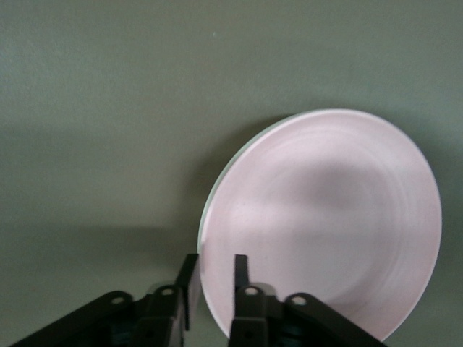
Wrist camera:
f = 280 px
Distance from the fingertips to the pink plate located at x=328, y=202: 10.8 cm.
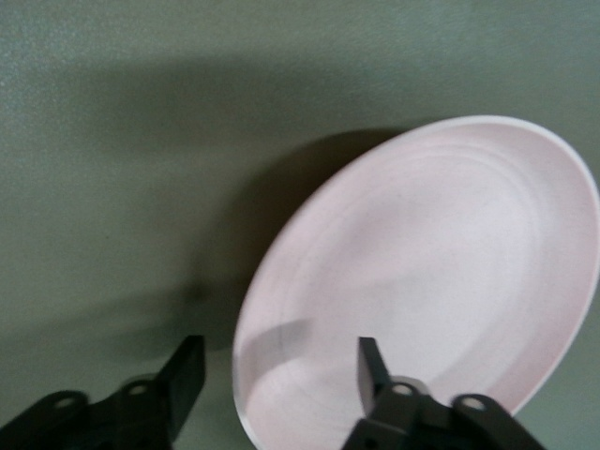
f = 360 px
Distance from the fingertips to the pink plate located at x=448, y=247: 10.4 cm.
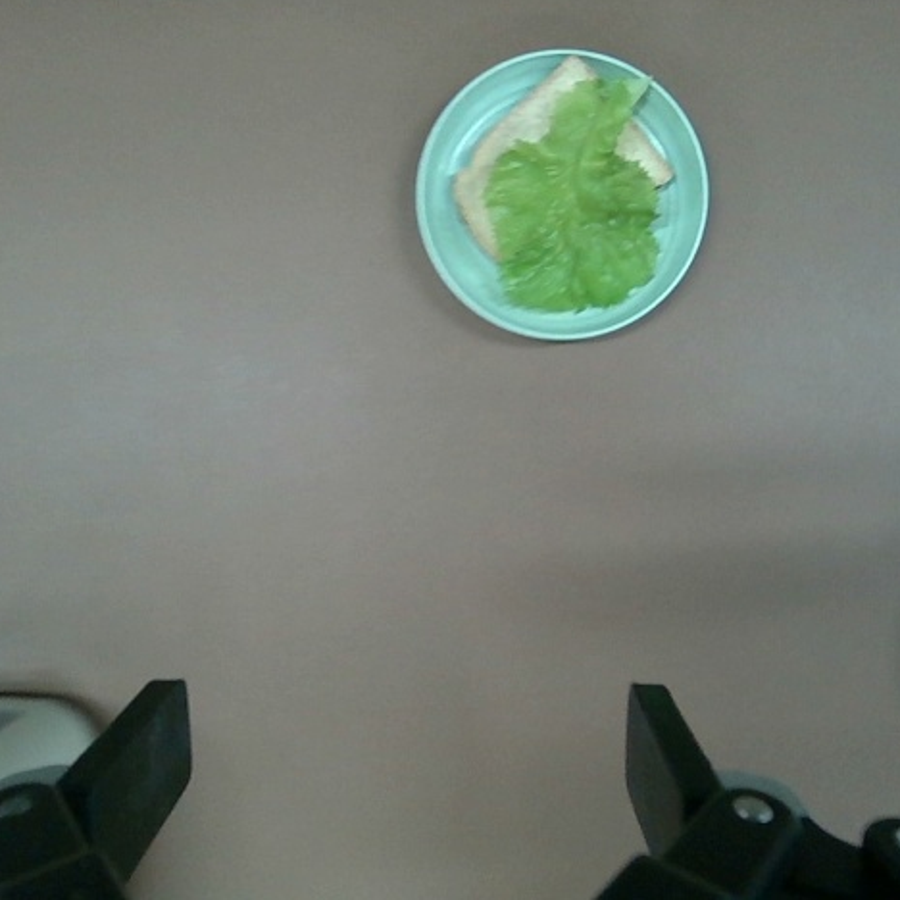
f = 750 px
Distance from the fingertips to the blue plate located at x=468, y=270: 40.0 cm.
